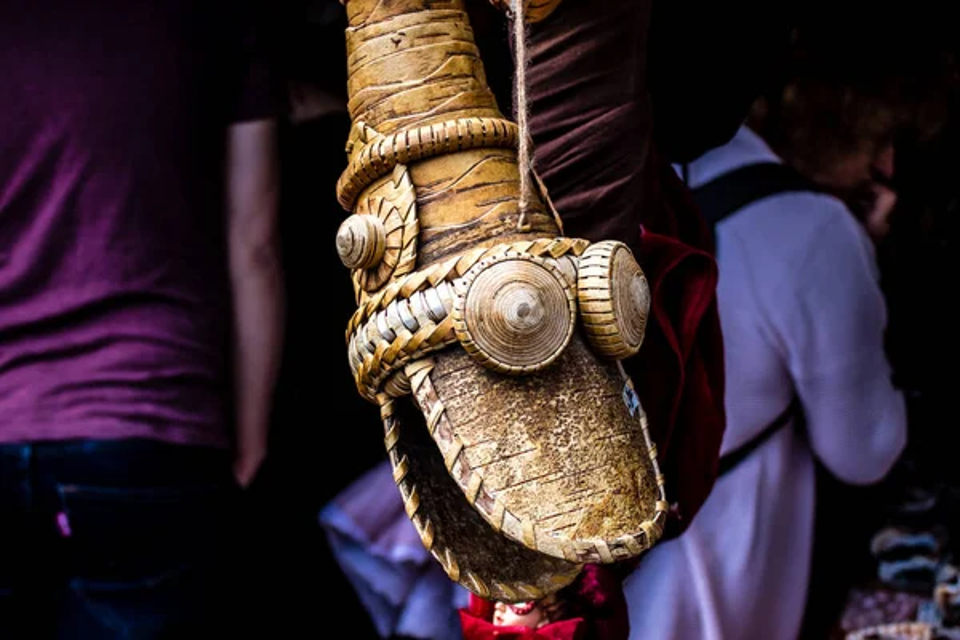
Report the depth value at the wooden knob seen at (613, 300). Roughly is fine.
0.68 m
Report the depth value at the carved wooden spiral seen at (514, 314). Roughly is fine.
0.67 m
longest dimension the wooden knob seen at (613, 300)
Roughly is fine.
0.05 m
width of the carved wooden spiral seen at (514, 314)? Roughly is fine.
0.05 m
